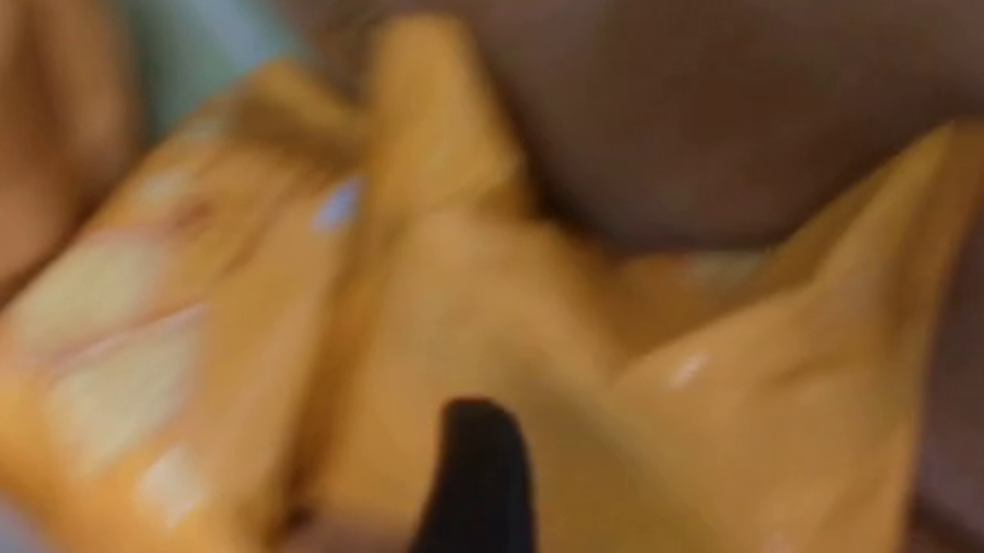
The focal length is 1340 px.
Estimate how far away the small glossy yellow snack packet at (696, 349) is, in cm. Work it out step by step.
Physical span ≈ 7.3 cm
Opposite edges: (347, 285), (923, 392)
Span in the image = √((923 − 347)² + (392 − 285)²) = 586 px
Depth = focal length × physical span / span in the image = 1340 × 7.3 / 586 = 16.7 cm
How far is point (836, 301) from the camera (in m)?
0.155
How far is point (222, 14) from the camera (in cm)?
24.2
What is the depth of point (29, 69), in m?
0.200
